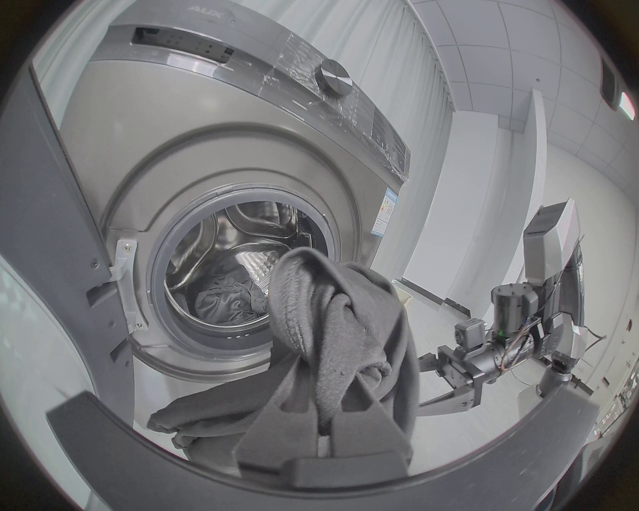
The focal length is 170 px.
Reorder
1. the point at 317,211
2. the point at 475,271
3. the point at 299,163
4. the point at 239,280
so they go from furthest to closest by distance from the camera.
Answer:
1. the point at 475,271
2. the point at 239,280
3. the point at 317,211
4. the point at 299,163

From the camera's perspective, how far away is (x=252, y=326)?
1.203 feet

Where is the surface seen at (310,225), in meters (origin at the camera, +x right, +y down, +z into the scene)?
(-0.013, -0.051, 0.297)

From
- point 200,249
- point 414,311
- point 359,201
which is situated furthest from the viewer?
point 414,311

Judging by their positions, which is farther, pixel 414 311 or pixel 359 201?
pixel 414 311

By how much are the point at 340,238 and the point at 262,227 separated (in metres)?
0.29

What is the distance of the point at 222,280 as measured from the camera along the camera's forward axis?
500mm

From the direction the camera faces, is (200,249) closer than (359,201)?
No

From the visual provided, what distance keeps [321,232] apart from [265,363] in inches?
12.62

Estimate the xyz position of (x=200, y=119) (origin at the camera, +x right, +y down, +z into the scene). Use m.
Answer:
(-0.117, -0.136, 0.123)

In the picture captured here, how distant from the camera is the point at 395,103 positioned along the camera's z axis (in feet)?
3.13

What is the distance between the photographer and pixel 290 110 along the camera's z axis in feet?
0.55

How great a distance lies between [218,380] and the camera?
274mm

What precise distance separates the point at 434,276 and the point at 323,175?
2526mm

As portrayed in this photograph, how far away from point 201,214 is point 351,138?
23.8cm

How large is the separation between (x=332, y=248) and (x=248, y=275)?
360mm

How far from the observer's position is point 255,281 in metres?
0.58

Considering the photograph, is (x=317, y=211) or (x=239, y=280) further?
(x=239, y=280)

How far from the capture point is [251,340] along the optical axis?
33.6cm

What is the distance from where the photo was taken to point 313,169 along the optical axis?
23.8 cm

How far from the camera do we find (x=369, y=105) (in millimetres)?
238

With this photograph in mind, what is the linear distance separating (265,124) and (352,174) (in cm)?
16.5

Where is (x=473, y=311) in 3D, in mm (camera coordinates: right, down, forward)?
(2192, 805, 1856)
